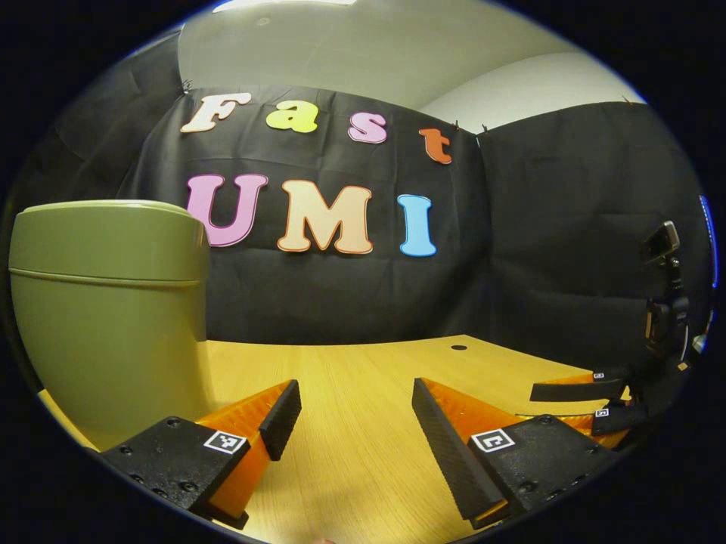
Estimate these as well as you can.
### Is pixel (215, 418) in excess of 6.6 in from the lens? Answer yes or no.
no

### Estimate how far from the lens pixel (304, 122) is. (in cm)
around 75.0 cm

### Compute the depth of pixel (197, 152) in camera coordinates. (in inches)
around 23.3 in

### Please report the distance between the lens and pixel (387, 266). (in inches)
around 32.9 in

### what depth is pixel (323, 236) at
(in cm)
around 76.8 cm

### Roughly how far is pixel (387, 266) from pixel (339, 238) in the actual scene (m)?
around 0.203 m

